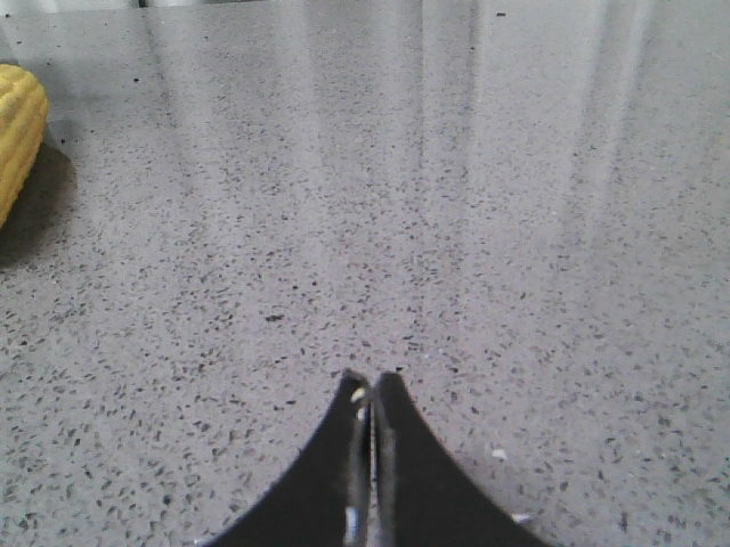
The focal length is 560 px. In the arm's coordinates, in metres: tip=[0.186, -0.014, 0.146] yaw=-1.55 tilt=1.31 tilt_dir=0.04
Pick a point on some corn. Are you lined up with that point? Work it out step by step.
Corn: at (24, 101)
Where the gripper would land if lowered straight down: (382, 510)
Offset right in the image ≈ -0.169 m
Offset up in the image ≈ 0.201 m
Image right, in the arm's axes = (cos(yaw), sin(yaw)) = (cos(-1.55), sin(-1.55)) = (0.021, -1.000)
Image up, in the arm's axes = (-sin(yaw), cos(yaw)) = (1.000, 0.021)
Move = offset right × image right + offset up × image up = -0.169 × (0.021, -1.000) + 0.201 × (1.000, 0.021) = (0.197, 0.173) m
New position = tip + move = (0.186, -0.014) + (0.197, 0.173) = (0.383, 0.159) m
Length of the move = √(0.197² + 0.173²) = 0.262 m
Lined up (within 0.02 m)? 0.262 ≥ 0.02, so no
